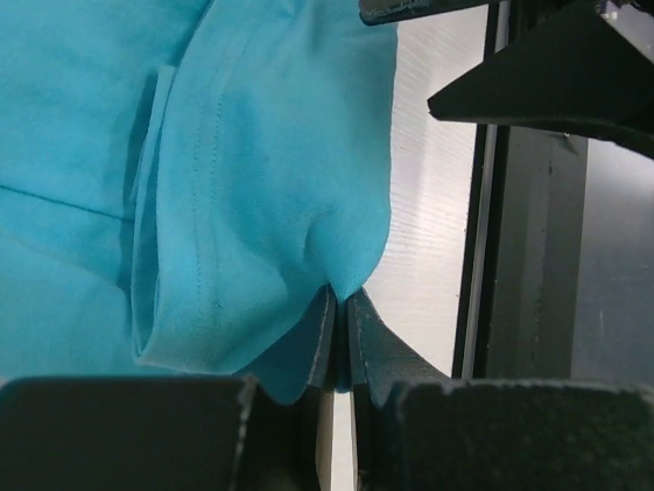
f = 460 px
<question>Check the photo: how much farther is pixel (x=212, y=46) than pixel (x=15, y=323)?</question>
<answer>3 cm</answer>
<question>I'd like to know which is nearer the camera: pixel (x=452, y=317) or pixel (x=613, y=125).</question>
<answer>Pixel (x=613, y=125)</answer>
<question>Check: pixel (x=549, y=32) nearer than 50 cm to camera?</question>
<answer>Yep</answer>
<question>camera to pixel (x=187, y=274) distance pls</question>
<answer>16 cm</answer>
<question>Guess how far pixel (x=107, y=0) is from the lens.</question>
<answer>16 cm</answer>
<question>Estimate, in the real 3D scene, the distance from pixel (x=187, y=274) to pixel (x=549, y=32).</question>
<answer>18 cm</answer>
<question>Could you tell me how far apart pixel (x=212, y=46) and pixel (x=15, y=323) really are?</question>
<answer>12 cm</answer>
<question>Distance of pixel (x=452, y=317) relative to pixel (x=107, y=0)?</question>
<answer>25 cm</answer>
